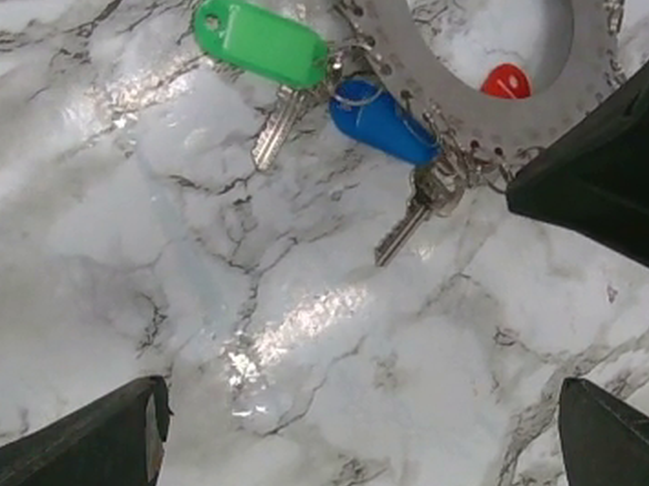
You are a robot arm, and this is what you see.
Question: Out of the red-headed key at (505, 81) and the blue key at (375, 121), which is farther from where the gripper's fingertips are?
[A] the blue key
[B] the red-headed key
Answer: B

Question: Which way must the green-tagged key at (245, 35) move to reach the red-headed key at (505, 81), left or right?
[A] left
[B] right
Answer: B

Question: On the screen, to get to the blue key at (375, 121), which vertical direction does the green-tagged key at (245, 35) need to take?
[A] down
[B] up
Answer: A

